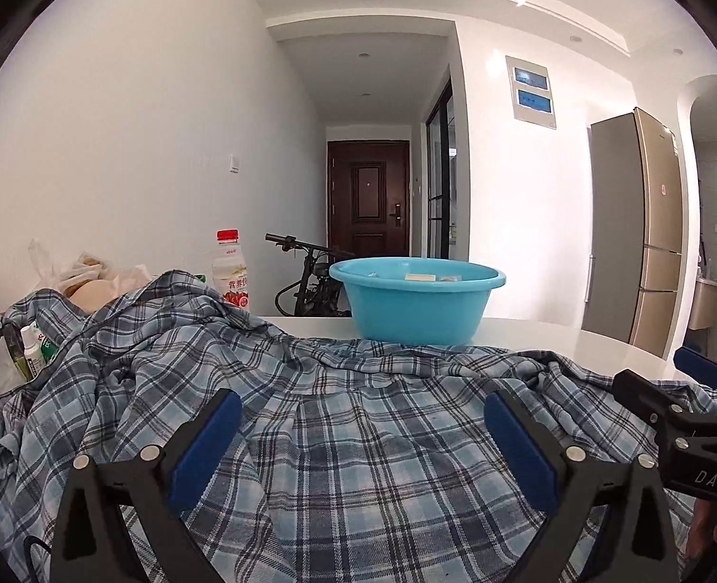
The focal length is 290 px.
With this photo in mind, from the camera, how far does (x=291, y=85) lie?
199.5 centimetres

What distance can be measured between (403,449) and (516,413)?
172 millimetres

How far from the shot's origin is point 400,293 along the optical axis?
0.381 metres

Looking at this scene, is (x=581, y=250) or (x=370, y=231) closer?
(x=581, y=250)

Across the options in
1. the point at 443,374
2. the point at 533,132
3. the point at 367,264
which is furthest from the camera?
the point at 533,132

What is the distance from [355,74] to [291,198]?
1.413 metres

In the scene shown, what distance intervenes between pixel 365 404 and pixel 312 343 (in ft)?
0.533

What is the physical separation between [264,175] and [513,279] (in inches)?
66.73

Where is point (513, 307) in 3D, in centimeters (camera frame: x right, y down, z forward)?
(96.3, 9.0, 162.7)

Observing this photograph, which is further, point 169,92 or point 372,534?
point 169,92

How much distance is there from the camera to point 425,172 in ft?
10.241

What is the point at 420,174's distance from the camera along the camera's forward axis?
10.575 feet

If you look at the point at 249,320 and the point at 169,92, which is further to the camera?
the point at 169,92

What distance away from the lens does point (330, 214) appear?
4.195 meters

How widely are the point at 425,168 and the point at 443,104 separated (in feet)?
3.106

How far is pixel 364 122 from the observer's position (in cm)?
371.8

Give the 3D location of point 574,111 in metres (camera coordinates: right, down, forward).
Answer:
(1.427, -1.239, 1.258)

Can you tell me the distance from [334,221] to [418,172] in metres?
1.464

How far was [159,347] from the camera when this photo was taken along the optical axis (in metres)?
0.297

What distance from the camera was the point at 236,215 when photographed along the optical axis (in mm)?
1386

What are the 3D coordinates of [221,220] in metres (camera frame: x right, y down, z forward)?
(-0.642, -0.341, 1.238)

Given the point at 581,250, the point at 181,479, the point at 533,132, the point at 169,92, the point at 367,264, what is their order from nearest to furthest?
the point at 181,479 < the point at 367,264 < the point at 169,92 < the point at 533,132 < the point at 581,250

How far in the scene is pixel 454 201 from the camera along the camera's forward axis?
2.363m
